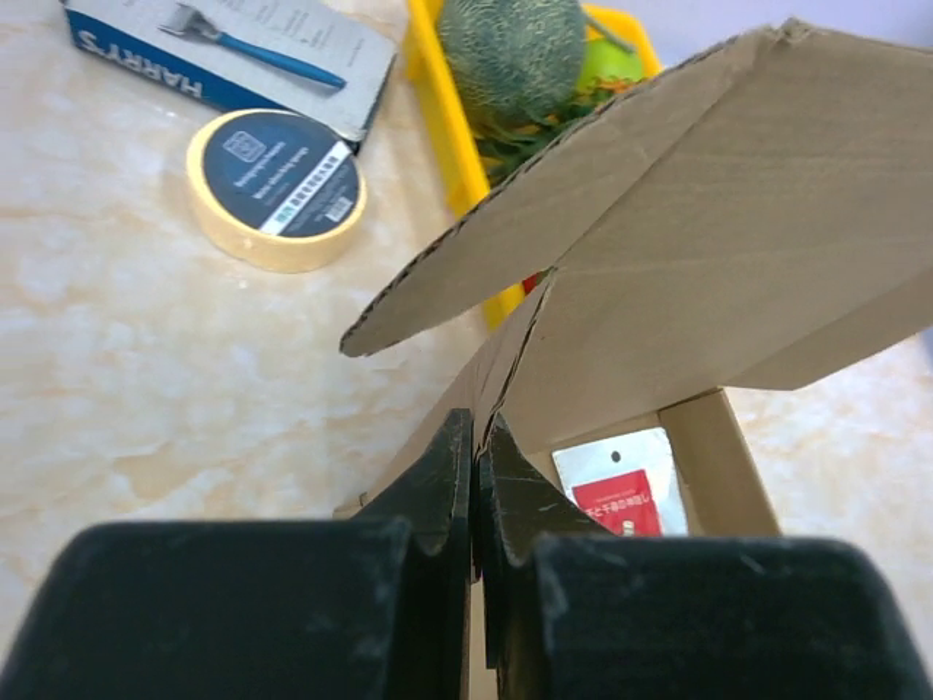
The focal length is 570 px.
Compared with the spot now at the image centre, does the tape roll slip out of the picture earlier or later when the camera turns left?
later
Sweeping sideways from the photo's centre, which direction gets you to the edge without ever passing the tape roll, left or right?
right
